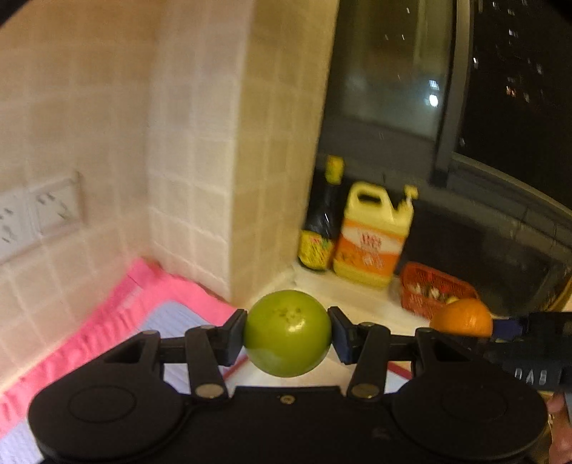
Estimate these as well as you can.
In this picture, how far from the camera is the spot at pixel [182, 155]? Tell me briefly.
Looks like 36.0 cm.
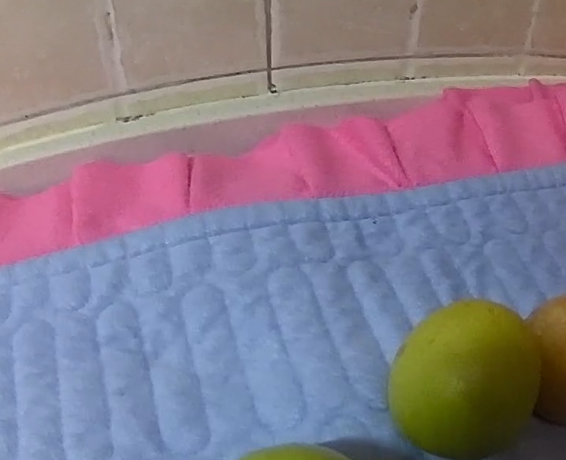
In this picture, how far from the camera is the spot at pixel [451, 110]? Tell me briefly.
Looks like 28.9 cm.
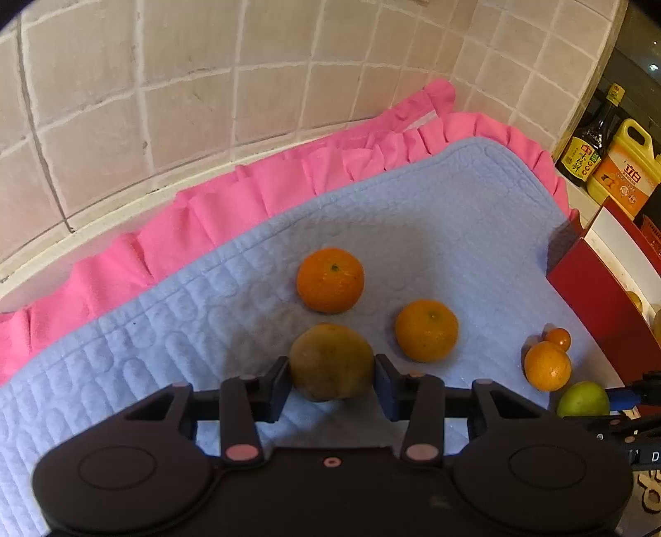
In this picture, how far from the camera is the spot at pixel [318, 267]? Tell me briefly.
Looks like 17.9 cm.
